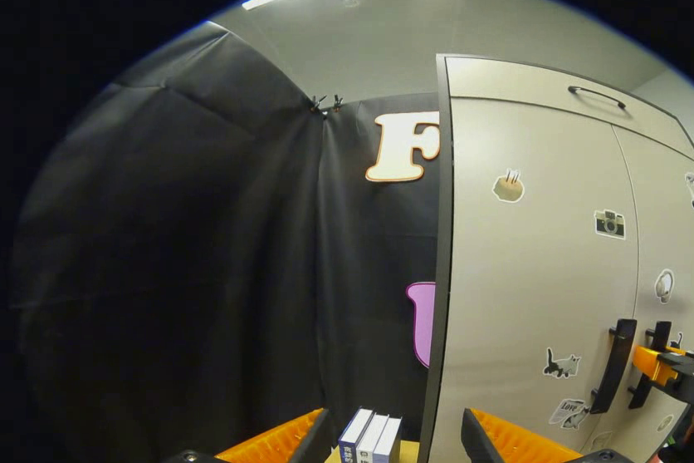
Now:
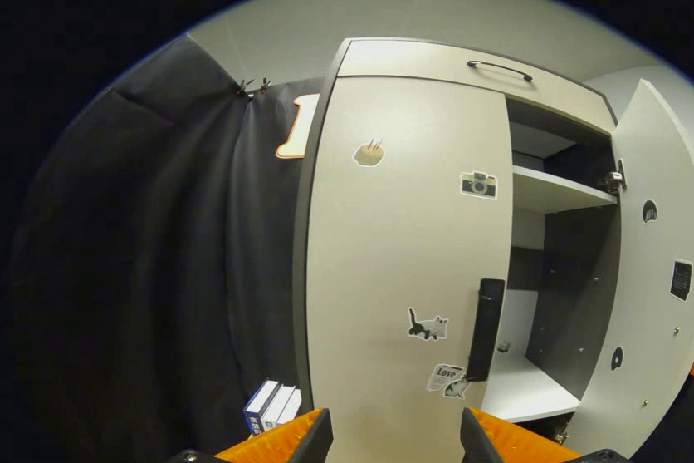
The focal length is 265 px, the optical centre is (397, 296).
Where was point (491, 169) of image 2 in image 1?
[618, 207]
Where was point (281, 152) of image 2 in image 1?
[371, 175]
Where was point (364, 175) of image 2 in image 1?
[507, 210]
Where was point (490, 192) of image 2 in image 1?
[619, 231]
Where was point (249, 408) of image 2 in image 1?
[344, 438]
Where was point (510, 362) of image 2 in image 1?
hidden
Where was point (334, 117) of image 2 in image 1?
[461, 144]
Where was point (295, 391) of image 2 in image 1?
[391, 420]
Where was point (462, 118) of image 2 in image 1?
[582, 151]
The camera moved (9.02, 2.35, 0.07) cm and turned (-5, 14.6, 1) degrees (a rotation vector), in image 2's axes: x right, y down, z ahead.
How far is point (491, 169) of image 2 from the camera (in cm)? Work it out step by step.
In image 1: (618, 207)
Lens distortion: too large to triangulate
Depth ≈ 28.4 cm
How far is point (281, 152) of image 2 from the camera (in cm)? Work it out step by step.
In image 1: (371, 175)
Lens distortion: too large to triangulate
Depth ≈ 65.1 cm
